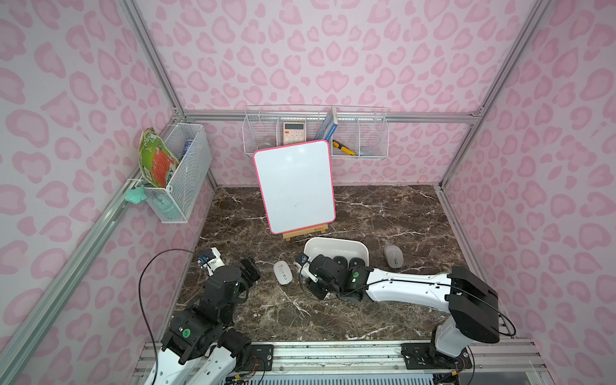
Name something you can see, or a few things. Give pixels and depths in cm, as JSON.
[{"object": "pink framed whiteboard", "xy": [294, 197], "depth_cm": 95.3}, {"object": "white mesh side basket", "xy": [175, 203], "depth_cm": 74.7}, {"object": "yellow utility knife", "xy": [345, 149], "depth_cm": 99.4}, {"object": "green red snack bag", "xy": [157, 161], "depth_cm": 75.6}, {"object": "blue book", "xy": [328, 127], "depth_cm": 89.2}]
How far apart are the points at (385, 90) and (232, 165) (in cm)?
76.3
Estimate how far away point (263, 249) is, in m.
1.00
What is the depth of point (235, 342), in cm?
65.9
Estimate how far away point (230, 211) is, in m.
1.13
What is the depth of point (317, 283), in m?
0.72
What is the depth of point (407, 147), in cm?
111.1
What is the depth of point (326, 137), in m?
0.90
